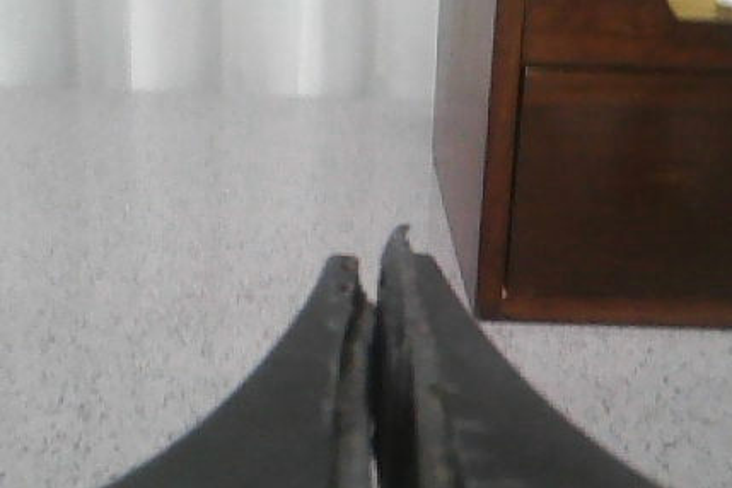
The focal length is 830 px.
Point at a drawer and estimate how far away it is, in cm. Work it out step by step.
Location: (698, 197)
Edges: (715, 323), (722, 75)
Size in the image = √((722 − 715)² + (323 − 75)²) = 248 px
Real size ≈ 11.2 cm
Distance = focal length × real size ÷ size in the image = 830 × 11.2 ÷ 248 = 37.5 cm
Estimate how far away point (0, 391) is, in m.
0.31
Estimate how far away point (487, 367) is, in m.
0.09
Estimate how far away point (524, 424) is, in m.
0.08
